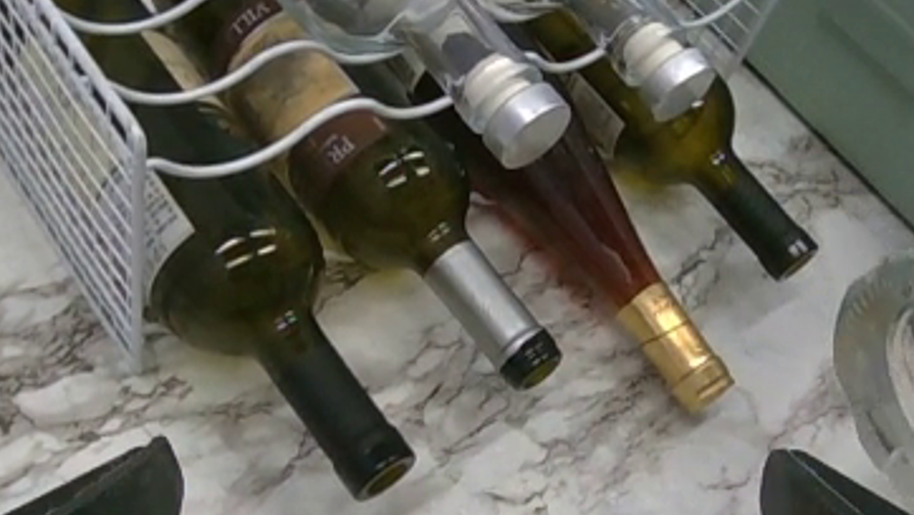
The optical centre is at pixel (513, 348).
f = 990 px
Prompt: Give the vector from the gripper fingertips to the black-necked bottle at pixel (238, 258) in metres, in the camera frame with x right, y down, z forward.
Response: (-0.102, -0.054, 0.241)

